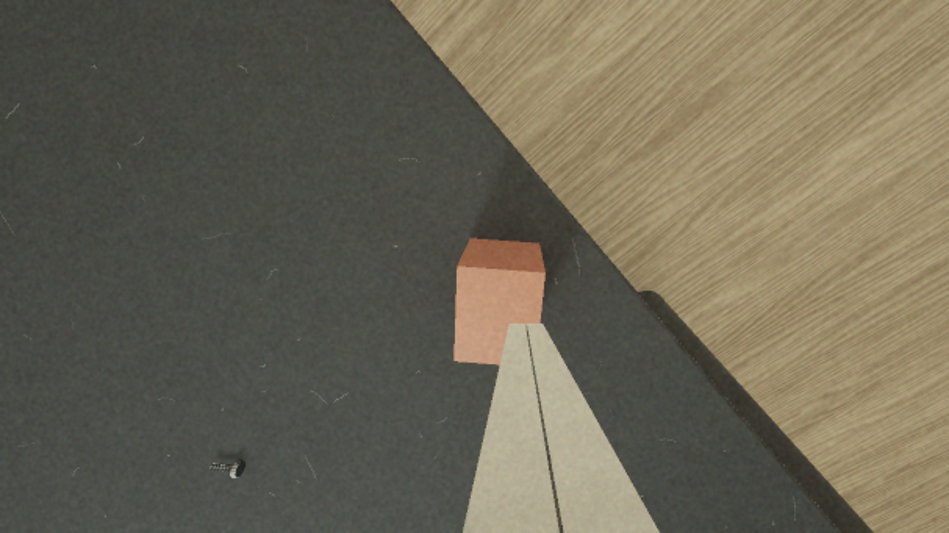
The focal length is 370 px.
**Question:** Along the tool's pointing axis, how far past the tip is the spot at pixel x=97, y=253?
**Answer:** 12.5 centimetres

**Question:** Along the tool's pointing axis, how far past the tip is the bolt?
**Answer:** 11.9 centimetres

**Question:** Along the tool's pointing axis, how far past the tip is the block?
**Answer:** 5.7 centimetres

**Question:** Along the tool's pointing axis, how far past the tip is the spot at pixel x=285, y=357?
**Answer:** 12.3 centimetres

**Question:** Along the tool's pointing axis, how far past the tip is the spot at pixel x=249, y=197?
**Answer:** 11.8 centimetres

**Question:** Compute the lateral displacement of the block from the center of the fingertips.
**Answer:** 1.1 centimetres left

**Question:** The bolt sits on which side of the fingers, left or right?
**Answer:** left

